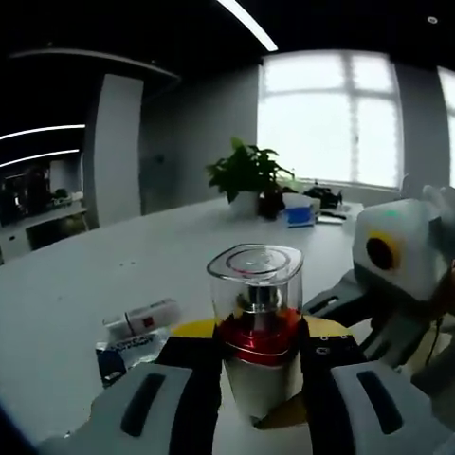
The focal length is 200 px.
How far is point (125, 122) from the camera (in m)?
1.929
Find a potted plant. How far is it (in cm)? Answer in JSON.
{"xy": [246, 175], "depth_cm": 88.7}
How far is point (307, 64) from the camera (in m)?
1.763
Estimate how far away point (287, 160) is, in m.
2.213
